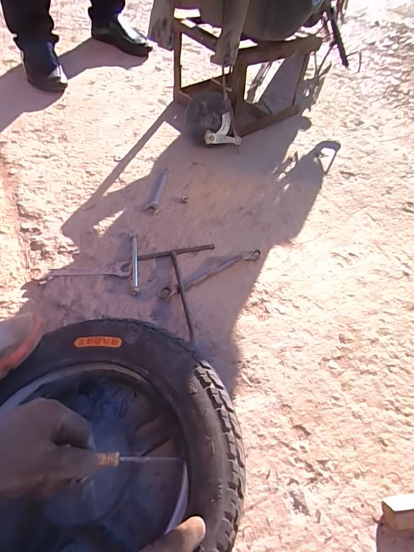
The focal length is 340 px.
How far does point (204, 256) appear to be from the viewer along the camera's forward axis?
684mm

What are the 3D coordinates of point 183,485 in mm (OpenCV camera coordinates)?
(-27, 249, 403)

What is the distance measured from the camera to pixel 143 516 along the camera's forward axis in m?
0.42

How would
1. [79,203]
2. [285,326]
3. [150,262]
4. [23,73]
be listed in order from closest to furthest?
[285,326], [150,262], [79,203], [23,73]

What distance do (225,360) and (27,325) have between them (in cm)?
30.1

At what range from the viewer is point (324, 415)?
0.51 metres

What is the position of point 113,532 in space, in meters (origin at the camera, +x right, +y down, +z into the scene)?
(-0.112, 0.307, 0.407)

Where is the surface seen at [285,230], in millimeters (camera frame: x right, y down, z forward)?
(170, -100, 738)

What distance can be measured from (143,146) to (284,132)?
394 mm

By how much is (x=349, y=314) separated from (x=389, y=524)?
0.31 m

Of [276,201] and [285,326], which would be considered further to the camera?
[276,201]

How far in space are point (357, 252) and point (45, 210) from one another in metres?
0.67

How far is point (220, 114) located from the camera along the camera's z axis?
0.84 meters

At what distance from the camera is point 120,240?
69.6cm

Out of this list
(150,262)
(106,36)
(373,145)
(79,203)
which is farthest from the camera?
(106,36)

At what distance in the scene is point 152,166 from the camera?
842 mm

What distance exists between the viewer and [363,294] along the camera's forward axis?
65.0 cm

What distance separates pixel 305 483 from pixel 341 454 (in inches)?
2.66

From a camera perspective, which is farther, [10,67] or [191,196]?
[10,67]

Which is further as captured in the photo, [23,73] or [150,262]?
[23,73]

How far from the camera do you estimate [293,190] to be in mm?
817

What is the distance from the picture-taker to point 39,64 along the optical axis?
3.400ft

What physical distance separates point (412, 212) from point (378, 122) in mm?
391
